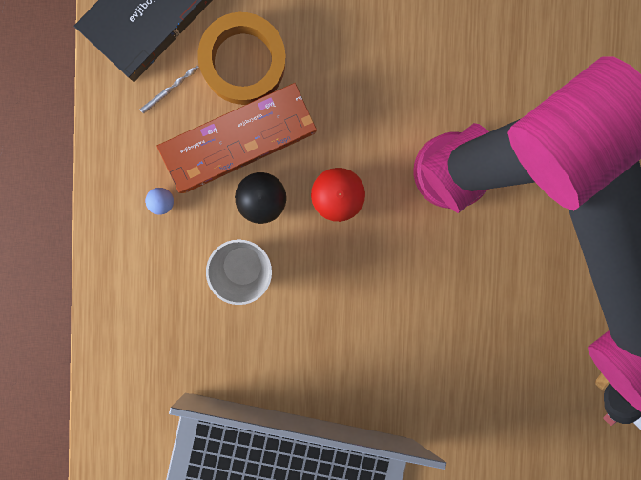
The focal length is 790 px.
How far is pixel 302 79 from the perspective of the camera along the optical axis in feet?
3.435

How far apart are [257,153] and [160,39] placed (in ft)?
0.623

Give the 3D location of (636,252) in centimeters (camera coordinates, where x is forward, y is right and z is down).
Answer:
(60.6, 24.5, 1.0)

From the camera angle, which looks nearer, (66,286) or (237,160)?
(237,160)

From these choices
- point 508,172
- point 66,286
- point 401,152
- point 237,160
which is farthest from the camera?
point 66,286

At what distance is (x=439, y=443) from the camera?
1.081 meters

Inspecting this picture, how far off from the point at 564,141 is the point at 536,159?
3.7cm

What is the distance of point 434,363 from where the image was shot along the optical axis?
1.075 metres

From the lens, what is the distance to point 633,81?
1.752ft

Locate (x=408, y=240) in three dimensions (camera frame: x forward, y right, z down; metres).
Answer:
(1.065, 0.120, 0.001)

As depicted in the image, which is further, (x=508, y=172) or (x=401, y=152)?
(x=401, y=152)

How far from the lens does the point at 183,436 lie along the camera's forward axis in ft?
3.446

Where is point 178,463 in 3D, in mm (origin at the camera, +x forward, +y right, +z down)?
(1052, -189, 298)

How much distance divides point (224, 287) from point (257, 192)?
0.128 m

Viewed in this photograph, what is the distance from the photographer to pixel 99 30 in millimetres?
992

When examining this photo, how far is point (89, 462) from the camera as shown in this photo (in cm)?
105.8

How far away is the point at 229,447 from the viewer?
1.053 metres

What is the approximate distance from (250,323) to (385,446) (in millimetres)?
257

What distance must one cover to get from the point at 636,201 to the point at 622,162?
0.050m

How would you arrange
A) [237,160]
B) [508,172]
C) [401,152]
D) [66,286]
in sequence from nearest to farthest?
[508,172] → [237,160] → [401,152] → [66,286]

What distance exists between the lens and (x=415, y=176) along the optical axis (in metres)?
1.045

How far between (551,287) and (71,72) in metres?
1.342
